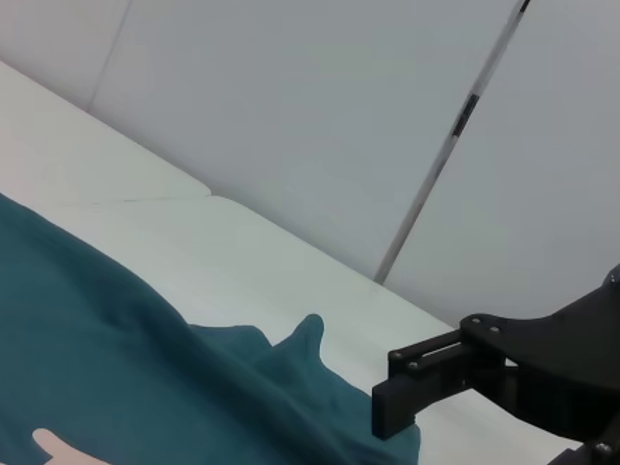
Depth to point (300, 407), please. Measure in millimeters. I'd say 478 mm.
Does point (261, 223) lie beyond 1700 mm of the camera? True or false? false
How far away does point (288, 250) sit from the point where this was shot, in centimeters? 81.7 cm or so.
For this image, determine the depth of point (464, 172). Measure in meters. I'd estimate 0.823 m.
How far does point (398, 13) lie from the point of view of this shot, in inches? About 32.5 in from the camera.
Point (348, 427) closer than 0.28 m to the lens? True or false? false
